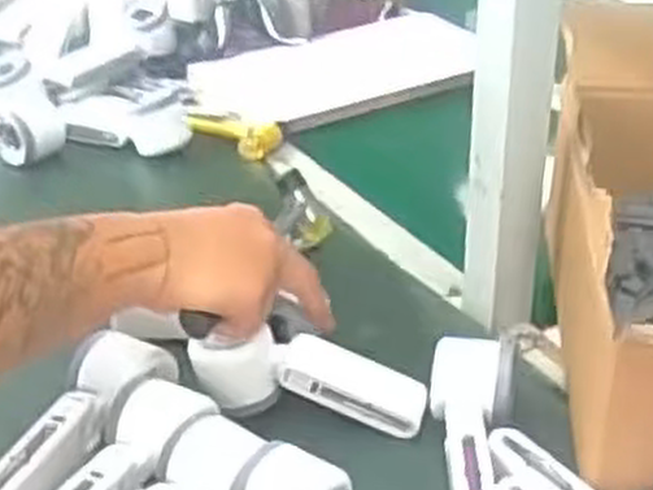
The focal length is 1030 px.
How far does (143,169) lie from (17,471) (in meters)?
0.511

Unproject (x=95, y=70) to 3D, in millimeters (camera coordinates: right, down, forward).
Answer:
(-258, -193, 1212)

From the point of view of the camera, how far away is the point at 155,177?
42.89 inches

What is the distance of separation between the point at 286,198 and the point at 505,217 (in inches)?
7.93

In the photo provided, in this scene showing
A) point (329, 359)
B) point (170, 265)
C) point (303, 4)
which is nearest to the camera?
point (170, 265)

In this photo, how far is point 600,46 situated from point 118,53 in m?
0.584

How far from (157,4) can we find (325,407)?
0.768 meters

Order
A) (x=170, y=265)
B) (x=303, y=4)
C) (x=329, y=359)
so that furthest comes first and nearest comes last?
(x=303, y=4) > (x=329, y=359) > (x=170, y=265)

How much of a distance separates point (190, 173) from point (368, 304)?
1.048ft

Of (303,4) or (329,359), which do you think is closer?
(329,359)

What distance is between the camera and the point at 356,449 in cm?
69.4

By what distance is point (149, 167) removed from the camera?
1.093 metres

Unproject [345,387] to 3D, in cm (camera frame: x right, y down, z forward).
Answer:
(1.4, 9.8, 70.0)

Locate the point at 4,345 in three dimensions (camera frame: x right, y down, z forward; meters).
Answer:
(-0.171, 0.054, 0.560)

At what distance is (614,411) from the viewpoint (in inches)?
22.52

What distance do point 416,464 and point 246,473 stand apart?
13.0 cm

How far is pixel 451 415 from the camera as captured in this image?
0.658 meters

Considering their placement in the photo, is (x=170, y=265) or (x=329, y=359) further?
(x=329, y=359)

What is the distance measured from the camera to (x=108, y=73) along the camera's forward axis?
4.012 ft

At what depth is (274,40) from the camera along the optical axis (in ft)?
4.284

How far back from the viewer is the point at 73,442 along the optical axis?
2.120 ft

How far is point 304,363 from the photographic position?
711mm
